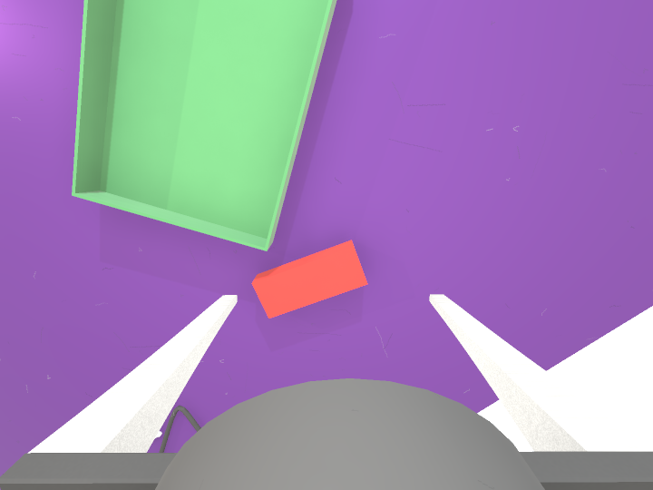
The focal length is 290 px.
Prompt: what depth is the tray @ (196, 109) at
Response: around 215 millimetres

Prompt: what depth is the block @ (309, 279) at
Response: around 235 millimetres

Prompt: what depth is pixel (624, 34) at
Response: around 206 millimetres

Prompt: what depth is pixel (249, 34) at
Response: around 202 millimetres

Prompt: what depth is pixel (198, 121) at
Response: around 217 millimetres

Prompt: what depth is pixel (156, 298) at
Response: around 260 millimetres

